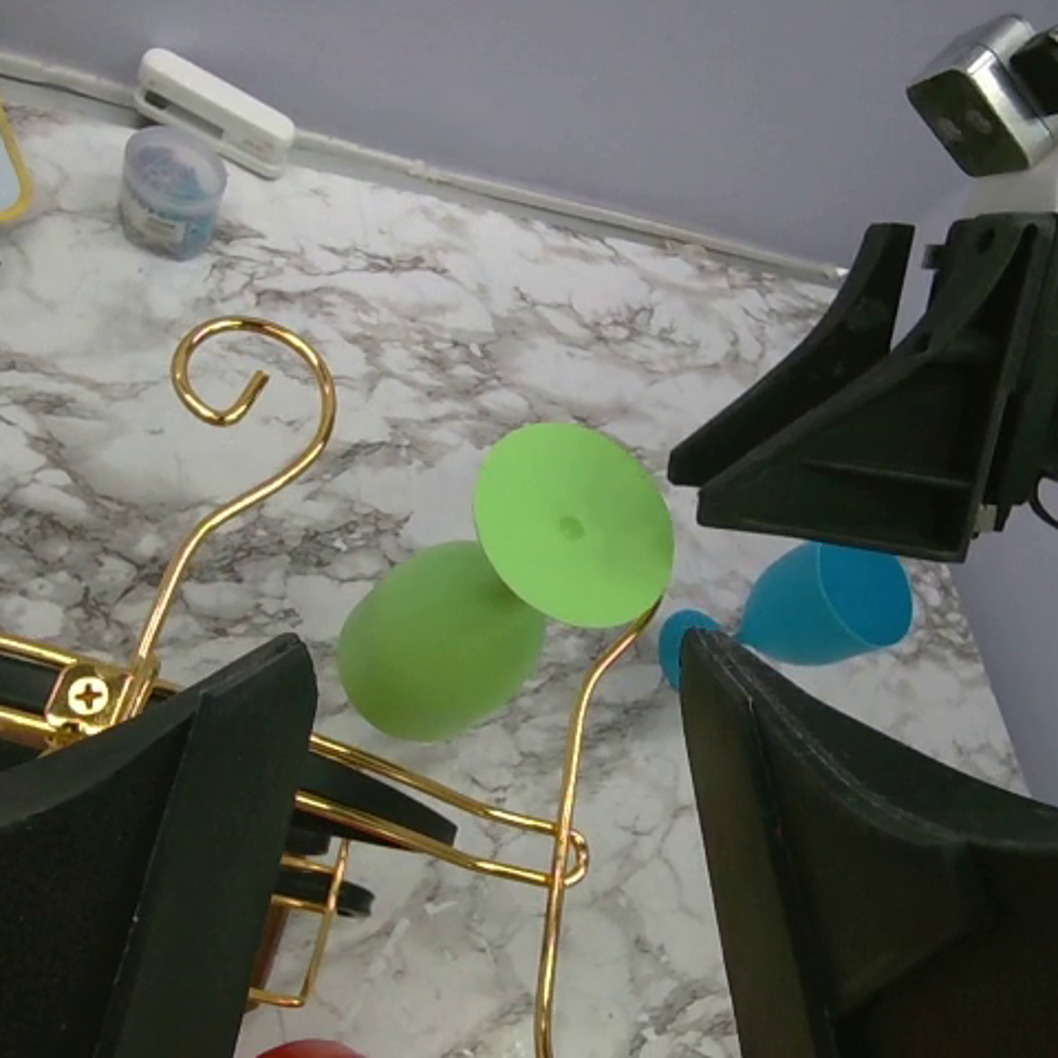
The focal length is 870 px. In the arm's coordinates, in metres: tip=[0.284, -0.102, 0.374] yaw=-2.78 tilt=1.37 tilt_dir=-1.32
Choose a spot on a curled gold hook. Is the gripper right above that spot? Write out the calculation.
Curled gold hook: pixel (139, 682)
Spot straight below the gripper: (342, 746)
Error right in the picture ≈ -0.049 m
Error up in the picture ≈ 0.005 m
Picture right, in the arm's axes = (cos(yaw), sin(yaw)) = (cos(-2.78), sin(-2.78)) = (-0.935, -0.354)
Picture up, in the arm's axes = (-sin(yaw), cos(yaw)) = (0.354, -0.935)
Move = error right × picture right + error up × picture up = -0.049 × (-0.935, -0.354) + 0.005 × (0.354, -0.935) = (0.048, 0.013) m
Goal = tip + move = (0.284, -0.102) + (0.048, 0.013) = (0.332, -0.089) m
Distance to move = √(0.048² + 0.013²) = 0.050 m
Lined up (within 0.02 m)? 0.050 ≥ 0.02, so no
